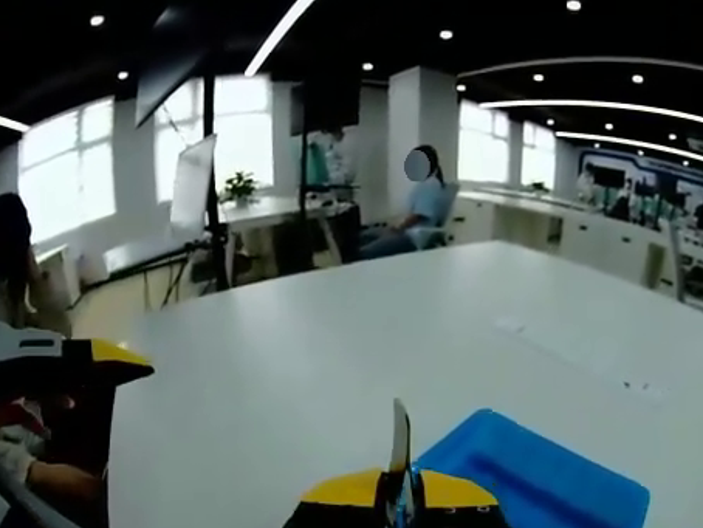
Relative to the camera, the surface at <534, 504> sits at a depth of 17.8 cm.
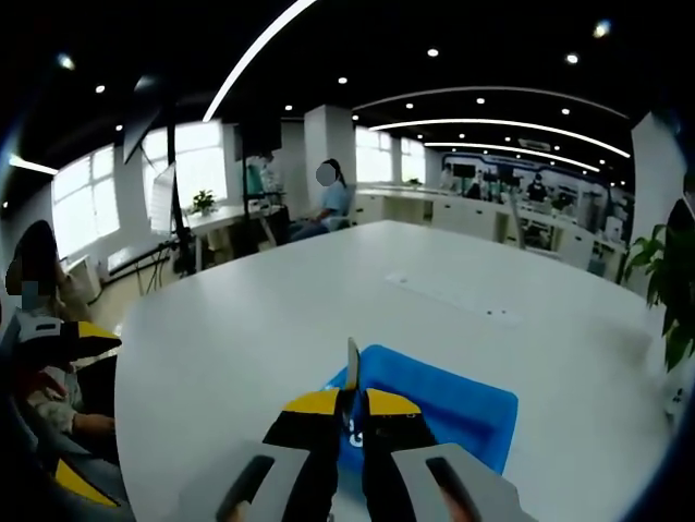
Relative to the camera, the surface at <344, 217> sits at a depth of 223.2 cm.
